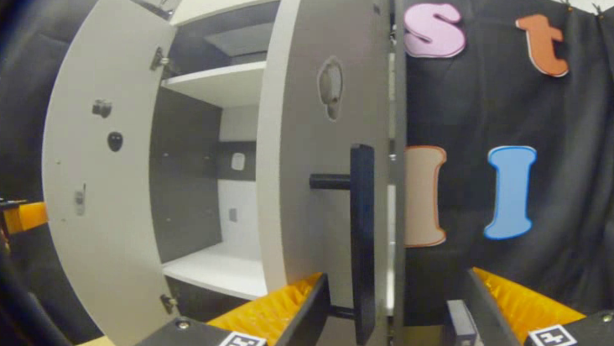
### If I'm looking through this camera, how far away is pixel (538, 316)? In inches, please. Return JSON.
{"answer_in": 2.5}

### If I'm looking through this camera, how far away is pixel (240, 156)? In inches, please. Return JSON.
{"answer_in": 27.5}

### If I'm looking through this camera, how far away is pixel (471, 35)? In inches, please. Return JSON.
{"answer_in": 22.6}

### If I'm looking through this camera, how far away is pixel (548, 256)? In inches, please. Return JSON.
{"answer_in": 20.0}

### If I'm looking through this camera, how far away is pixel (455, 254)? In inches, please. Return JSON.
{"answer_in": 24.2}

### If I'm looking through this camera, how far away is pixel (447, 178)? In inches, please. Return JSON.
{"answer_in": 24.2}

